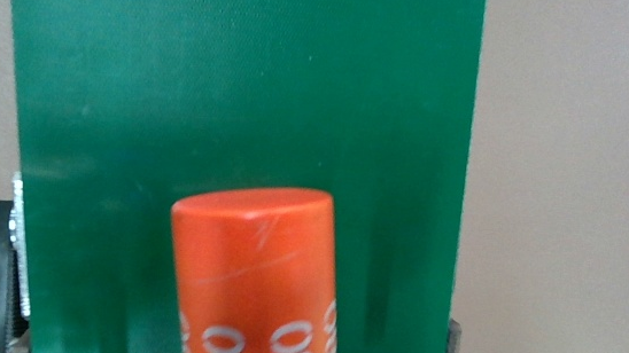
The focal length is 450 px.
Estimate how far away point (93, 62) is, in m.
0.13
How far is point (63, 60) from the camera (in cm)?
12.8
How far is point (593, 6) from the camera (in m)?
0.24
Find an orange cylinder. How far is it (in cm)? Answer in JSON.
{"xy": [255, 265], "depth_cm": 11.4}
